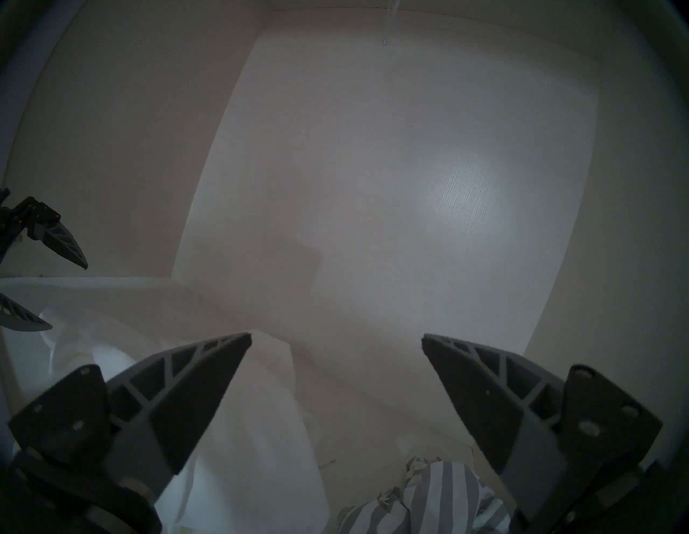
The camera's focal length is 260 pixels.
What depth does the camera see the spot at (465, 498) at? 23.6 centimetres.
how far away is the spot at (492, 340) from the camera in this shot 49.0 centimetres.
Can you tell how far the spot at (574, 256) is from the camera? 40.6 centimetres.
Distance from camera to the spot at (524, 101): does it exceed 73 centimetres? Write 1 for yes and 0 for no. 0
